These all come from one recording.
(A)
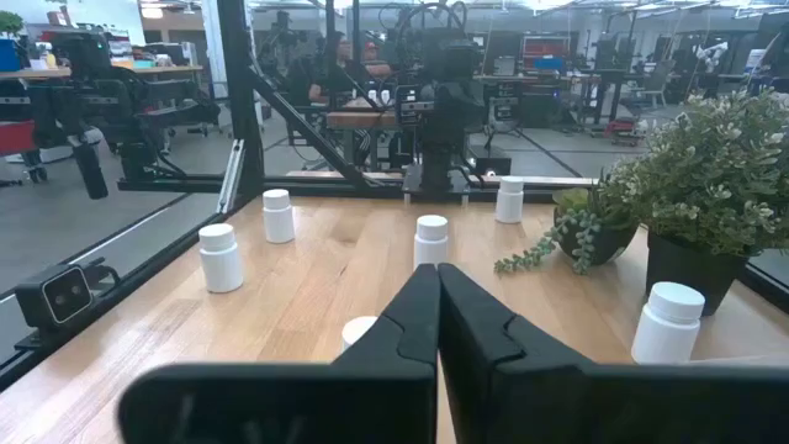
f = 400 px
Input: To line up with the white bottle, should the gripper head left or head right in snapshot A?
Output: right
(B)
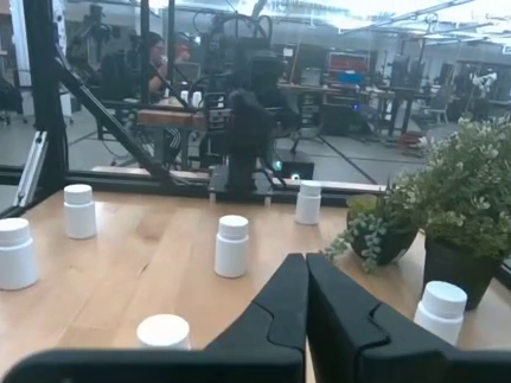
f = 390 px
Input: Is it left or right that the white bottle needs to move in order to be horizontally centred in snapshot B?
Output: right
